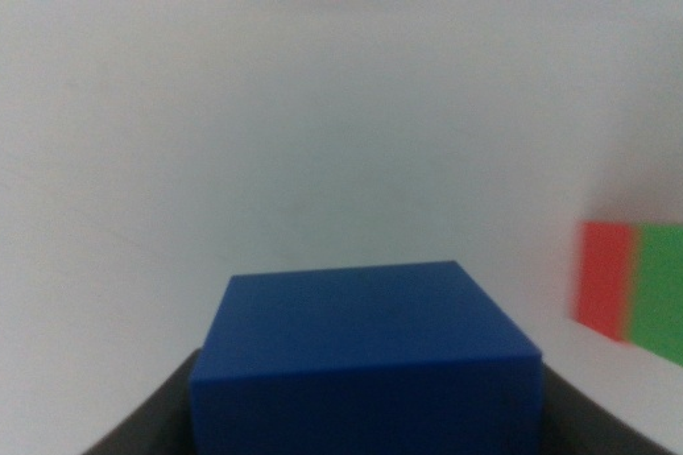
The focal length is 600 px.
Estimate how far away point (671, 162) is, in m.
0.29
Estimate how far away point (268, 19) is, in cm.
27.7
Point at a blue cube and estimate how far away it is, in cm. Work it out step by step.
Position in the image: (365, 371)
Edge pixels: (194, 368), (541, 368)
Size in the image = 541 - 194 = 347 px
Real size ≈ 6.0 cm
Depth = focal length × real size / size in the image = 600 × 6.0 / 347 = 10.4 cm
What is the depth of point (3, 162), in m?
0.28
